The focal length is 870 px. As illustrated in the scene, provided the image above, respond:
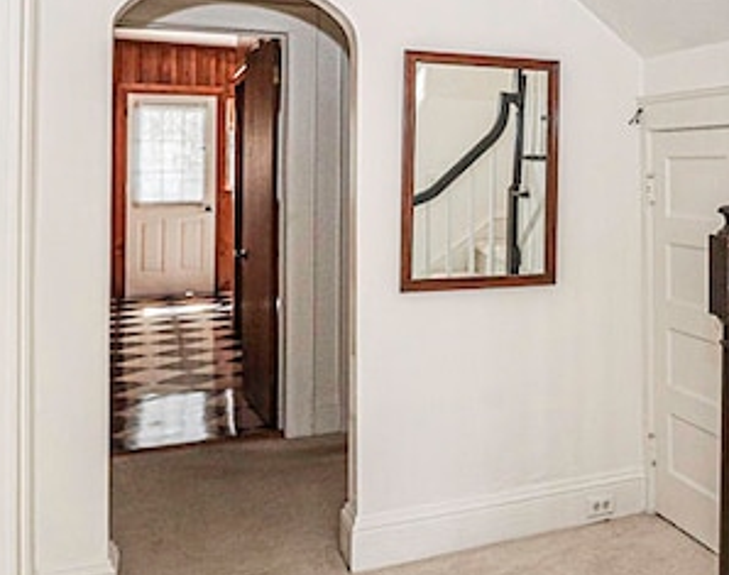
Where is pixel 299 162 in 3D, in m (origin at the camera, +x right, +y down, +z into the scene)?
(-0.33, -0.67, 4.70)

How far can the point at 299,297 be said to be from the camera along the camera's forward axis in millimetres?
4797

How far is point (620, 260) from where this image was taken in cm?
341

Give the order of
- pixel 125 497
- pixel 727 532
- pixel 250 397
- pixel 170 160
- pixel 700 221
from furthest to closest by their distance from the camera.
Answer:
pixel 170 160, pixel 250 397, pixel 125 497, pixel 700 221, pixel 727 532

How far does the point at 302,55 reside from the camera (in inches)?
184

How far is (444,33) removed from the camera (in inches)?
121

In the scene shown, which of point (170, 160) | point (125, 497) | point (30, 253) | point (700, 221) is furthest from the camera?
point (170, 160)

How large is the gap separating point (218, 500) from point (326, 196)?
5.34 ft

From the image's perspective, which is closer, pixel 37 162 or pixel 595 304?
pixel 37 162

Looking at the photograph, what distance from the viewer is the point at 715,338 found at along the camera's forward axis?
3.03 m

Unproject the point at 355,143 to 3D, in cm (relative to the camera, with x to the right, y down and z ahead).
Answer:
(-3, -51, 308)

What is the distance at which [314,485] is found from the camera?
406 centimetres

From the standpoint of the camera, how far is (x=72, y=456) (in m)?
2.95

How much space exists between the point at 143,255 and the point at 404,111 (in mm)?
6953

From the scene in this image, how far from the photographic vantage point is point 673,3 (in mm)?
2758

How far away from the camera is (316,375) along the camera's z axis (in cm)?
485

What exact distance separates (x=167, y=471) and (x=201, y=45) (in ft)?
19.3

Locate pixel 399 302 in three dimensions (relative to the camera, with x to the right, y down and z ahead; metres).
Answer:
(0.14, 0.05, 3.18)

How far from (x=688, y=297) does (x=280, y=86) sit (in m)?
2.57

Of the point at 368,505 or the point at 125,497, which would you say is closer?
the point at 368,505

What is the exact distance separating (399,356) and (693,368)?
109 cm

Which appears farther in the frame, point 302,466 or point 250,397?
point 250,397

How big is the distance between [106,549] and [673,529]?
6.54 feet
